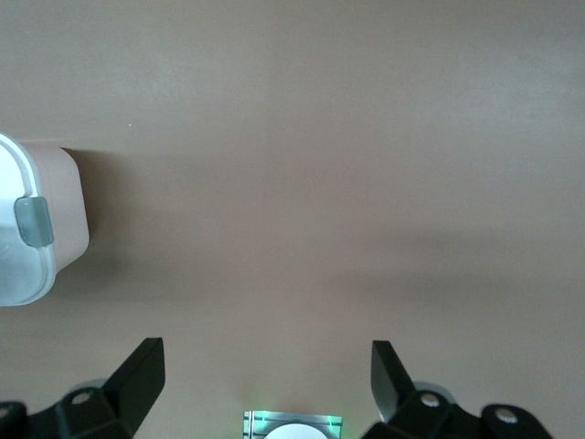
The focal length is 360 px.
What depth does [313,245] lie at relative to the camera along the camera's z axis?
61.0cm

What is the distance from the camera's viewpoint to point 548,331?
2.095ft

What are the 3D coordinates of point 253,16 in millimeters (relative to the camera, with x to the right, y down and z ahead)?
(-62, -309, 533)

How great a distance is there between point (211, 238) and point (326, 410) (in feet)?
1.318

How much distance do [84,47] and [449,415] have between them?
0.665 meters

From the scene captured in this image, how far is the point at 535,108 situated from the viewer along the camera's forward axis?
21.87 inches

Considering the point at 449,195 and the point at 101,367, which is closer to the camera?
the point at 449,195

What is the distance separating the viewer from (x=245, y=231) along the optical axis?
606 millimetres

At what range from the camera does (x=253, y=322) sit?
2.111 ft

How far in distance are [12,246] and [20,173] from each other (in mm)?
94

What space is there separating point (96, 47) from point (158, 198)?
0.251 meters

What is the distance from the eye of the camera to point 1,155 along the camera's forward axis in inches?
16.60

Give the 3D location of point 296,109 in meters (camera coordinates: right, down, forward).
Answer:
(0.003, -0.177, 0.561)

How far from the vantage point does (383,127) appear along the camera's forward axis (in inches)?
22.26

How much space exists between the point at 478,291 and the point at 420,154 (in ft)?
0.878

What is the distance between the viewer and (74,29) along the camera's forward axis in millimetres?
540

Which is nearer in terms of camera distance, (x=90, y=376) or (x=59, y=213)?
(x=59, y=213)

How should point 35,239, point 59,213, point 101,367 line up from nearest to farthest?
point 35,239 < point 59,213 < point 101,367

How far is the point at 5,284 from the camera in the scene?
1.511 feet

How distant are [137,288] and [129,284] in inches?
0.62

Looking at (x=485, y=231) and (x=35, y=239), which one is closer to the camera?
(x=35, y=239)

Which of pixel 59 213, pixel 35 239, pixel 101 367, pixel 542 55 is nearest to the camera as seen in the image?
pixel 35 239

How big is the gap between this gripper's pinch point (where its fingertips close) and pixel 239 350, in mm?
533

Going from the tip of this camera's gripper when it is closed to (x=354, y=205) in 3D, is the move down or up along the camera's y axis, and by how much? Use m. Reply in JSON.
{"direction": "up", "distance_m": 0.086}

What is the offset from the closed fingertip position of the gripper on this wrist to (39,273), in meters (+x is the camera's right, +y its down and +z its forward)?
(-0.324, 0.009, 0.296)

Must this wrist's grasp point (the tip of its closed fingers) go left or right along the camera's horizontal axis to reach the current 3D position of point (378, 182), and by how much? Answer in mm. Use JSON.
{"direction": "right", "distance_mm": 150}

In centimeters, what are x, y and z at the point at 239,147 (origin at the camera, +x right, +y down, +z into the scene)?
(-9.1, -11.9, 57.6)
